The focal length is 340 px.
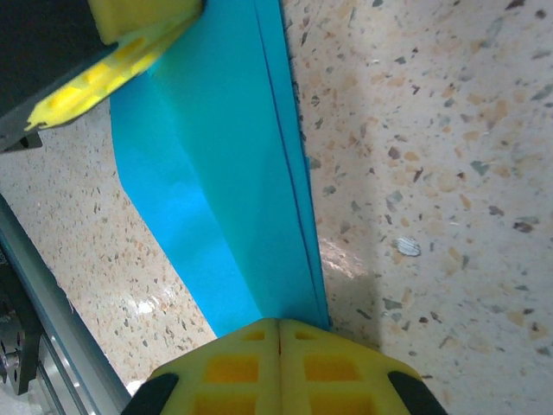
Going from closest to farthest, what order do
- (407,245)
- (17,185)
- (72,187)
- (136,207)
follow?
(407,245) → (136,207) → (72,187) → (17,185)

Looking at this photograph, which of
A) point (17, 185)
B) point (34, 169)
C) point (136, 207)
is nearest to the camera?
point (136, 207)

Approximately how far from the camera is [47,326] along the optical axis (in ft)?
0.648

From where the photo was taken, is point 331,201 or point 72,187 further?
point 72,187

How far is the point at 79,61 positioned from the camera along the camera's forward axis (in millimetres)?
74

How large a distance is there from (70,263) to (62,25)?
129 millimetres

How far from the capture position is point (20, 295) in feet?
0.765

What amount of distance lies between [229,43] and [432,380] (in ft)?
0.299

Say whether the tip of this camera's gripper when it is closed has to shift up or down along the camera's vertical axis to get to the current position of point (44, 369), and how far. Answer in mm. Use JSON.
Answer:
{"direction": "down", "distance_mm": 69}

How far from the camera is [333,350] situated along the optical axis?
0.237ft

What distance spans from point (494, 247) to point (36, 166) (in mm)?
216

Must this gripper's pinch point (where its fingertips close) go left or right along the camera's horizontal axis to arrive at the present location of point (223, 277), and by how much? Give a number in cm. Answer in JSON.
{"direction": "left", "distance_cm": 1.8}

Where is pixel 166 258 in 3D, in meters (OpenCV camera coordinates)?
(-0.039, 0.017, 0.118)

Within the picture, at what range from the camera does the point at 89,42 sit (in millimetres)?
74

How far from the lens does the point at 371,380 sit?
61mm

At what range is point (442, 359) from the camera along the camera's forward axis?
6.2 centimetres

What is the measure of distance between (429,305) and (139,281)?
0.105 meters

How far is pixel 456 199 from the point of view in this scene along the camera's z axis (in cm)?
5.8

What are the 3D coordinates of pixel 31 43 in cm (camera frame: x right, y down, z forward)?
(-5.2, -3.5, 7.0)

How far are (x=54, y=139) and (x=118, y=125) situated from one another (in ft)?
0.208

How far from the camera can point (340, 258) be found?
7.3 cm

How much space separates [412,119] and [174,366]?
0.216 feet

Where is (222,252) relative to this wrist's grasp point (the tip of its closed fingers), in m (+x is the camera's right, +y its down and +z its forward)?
(-0.018, -0.022, 0.010)

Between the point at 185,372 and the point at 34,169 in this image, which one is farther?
the point at 34,169

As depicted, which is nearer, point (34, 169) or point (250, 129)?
point (250, 129)

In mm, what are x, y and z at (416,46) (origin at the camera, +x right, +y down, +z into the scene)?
(25, -29, 60)

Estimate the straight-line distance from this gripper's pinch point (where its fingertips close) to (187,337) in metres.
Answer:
0.038
